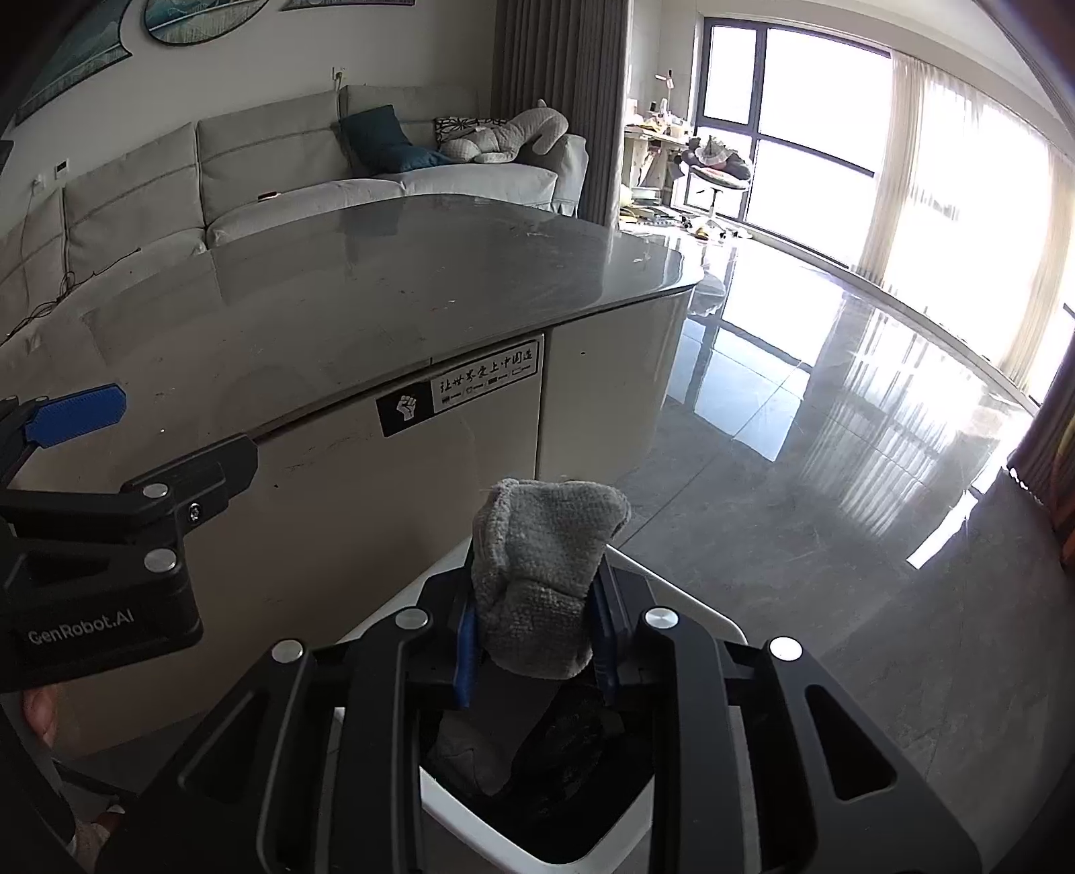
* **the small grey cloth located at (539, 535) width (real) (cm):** 2.9
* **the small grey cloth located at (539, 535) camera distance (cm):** 10.2
